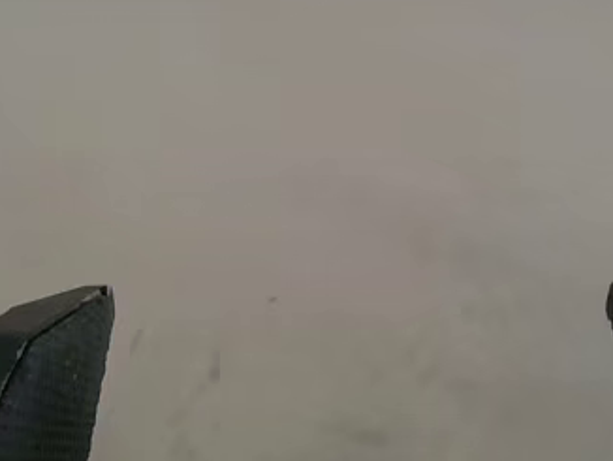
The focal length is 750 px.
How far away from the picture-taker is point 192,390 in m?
0.175

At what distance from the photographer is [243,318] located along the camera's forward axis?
0.197 m

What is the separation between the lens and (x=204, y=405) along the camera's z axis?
172 millimetres

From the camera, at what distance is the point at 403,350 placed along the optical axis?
0.663ft

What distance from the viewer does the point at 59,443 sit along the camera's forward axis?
0.264ft

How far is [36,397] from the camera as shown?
0.074 m

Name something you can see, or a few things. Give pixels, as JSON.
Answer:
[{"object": "bare table", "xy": [301, 70]}]

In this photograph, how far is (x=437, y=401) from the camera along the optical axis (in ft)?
0.626
